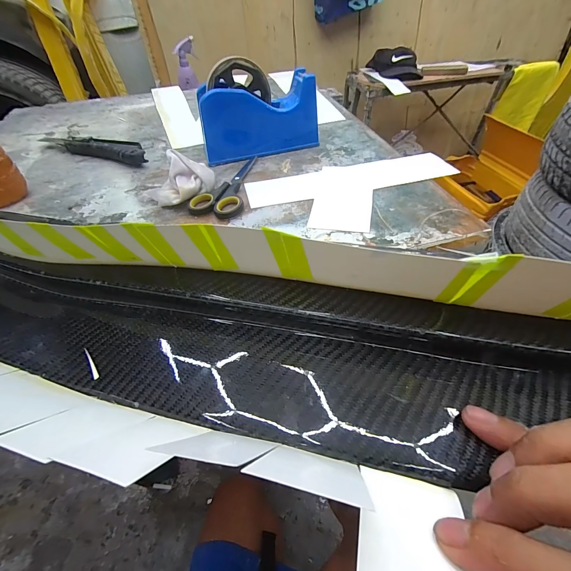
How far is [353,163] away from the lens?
38.3 cm

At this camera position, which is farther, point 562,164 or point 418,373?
point 562,164

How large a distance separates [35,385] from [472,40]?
208.8 centimetres

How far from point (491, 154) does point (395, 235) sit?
151.2 centimetres

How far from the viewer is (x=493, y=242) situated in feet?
3.352

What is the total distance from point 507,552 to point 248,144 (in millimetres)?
434

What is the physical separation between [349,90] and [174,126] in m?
1.085

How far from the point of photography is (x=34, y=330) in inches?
7.64

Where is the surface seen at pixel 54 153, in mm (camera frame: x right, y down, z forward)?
(-354, -202, 448)

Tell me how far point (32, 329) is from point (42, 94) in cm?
154.5

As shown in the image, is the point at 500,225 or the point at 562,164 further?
the point at 500,225

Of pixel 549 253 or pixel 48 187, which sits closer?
pixel 48 187

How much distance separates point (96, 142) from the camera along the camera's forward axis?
0.414 m

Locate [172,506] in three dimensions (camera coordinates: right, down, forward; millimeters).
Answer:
(-292, 568, 752)

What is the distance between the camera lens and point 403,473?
128 mm

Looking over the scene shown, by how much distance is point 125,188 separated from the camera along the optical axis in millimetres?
365

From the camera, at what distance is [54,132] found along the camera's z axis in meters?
0.502

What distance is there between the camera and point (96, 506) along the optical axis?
2.483 feet

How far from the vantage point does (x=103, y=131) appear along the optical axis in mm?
498

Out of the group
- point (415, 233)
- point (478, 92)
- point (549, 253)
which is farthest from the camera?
point (478, 92)

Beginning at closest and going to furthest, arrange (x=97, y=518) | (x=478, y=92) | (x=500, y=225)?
1. (x=97, y=518)
2. (x=500, y=225)
3. (x=478, y=92)

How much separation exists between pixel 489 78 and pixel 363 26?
582mm

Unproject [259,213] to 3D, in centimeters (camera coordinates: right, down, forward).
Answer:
(-2.8, -7.8, 31.8)
